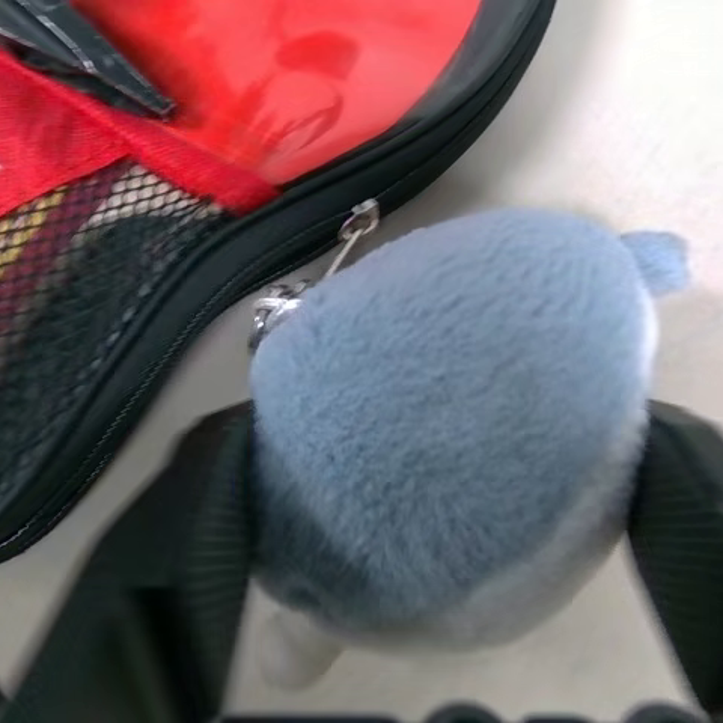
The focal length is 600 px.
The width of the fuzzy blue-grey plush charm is 5.3 centimeters.
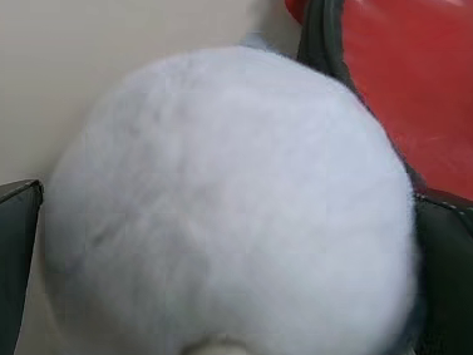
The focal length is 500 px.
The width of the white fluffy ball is 6.4 centimeters.
